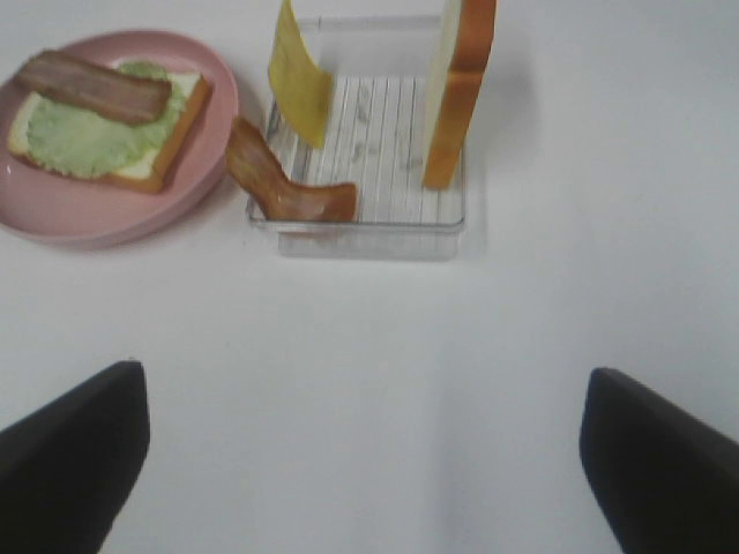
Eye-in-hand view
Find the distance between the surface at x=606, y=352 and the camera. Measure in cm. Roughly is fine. approximately 34 centimeters
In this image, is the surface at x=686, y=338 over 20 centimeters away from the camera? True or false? true
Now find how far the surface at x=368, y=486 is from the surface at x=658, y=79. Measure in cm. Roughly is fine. approximately 36 centimeters
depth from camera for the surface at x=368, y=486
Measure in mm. approximately 311 millimeters
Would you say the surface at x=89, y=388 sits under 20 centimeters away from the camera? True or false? true
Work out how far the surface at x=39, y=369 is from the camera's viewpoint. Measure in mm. approximately 361 millimeters
